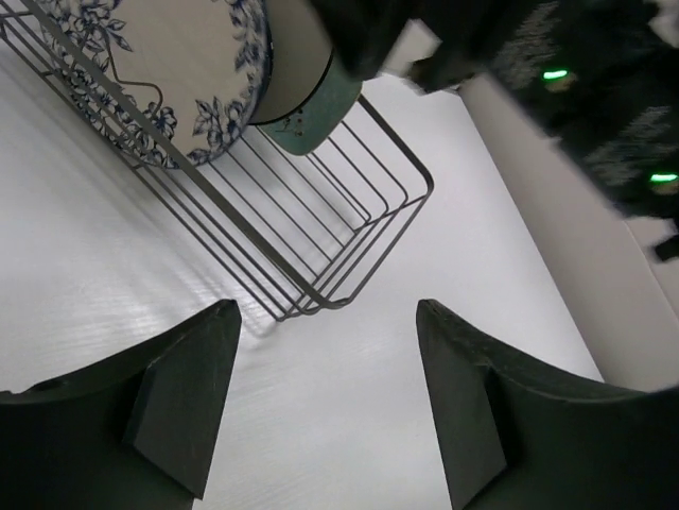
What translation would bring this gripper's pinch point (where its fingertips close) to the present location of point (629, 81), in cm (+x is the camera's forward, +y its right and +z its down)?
(0.5, 11.4, -8.4)

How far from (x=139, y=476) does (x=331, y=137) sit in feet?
1.836

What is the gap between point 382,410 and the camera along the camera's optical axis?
1.454 feet

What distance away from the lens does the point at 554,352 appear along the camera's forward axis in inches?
27.60

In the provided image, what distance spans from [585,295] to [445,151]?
399mm

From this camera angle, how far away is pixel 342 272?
0.494 metres

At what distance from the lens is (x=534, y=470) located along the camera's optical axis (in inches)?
2.47

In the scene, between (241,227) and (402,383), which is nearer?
(241,227)

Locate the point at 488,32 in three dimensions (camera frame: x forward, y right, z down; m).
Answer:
(0.174, 0.062, -0.097)

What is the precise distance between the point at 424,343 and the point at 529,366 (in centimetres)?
5.5

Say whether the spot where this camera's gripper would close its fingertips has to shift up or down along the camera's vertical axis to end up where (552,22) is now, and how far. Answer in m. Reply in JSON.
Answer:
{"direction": "up", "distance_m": 0.109}

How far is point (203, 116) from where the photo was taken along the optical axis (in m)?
0.349

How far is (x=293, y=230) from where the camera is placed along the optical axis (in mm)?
476

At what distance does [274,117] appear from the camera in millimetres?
429

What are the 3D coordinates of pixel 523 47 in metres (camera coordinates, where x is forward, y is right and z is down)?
(0.170, 0.075, -0.088)

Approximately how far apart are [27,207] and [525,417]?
38.7 cm

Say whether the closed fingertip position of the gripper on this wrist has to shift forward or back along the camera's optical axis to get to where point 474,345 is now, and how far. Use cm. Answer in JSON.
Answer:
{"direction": "back", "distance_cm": 5.3}

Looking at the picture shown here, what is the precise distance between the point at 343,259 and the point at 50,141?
12.28 inches

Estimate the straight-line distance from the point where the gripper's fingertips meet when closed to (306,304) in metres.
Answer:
0.291

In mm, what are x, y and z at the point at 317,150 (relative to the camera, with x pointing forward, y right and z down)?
(560, -33, -149)

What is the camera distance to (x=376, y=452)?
0.417 meters

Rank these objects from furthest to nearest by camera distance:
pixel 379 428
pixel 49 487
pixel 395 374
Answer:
1. pixel 395 374
2. pixel 379 428
3. pixel 49 487

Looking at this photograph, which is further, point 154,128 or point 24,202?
point 24,202

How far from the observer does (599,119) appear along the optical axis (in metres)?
0.165

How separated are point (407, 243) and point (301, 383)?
27.2cm

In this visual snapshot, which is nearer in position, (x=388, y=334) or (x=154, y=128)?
(x=154, y=128)

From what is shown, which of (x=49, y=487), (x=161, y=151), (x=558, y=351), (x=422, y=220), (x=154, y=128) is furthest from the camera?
(x=558, y=351)
